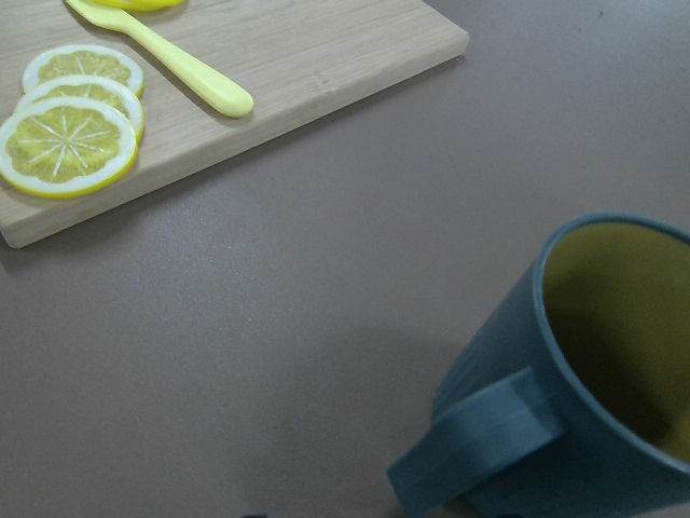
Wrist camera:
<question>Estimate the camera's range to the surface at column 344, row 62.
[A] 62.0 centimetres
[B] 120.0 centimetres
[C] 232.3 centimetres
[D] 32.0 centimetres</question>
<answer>D</answer>
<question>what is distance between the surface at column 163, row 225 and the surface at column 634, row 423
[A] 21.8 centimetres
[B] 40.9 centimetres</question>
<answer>A</answer>
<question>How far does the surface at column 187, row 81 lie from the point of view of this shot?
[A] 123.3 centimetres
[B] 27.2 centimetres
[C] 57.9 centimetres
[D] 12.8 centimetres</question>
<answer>B</answer>
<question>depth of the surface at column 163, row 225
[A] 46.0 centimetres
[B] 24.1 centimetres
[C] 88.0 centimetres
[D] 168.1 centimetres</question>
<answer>B</answer>
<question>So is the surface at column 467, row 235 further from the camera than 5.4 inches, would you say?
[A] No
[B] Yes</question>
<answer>B</answer>
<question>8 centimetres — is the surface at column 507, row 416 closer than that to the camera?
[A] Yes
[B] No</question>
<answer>B</answer>
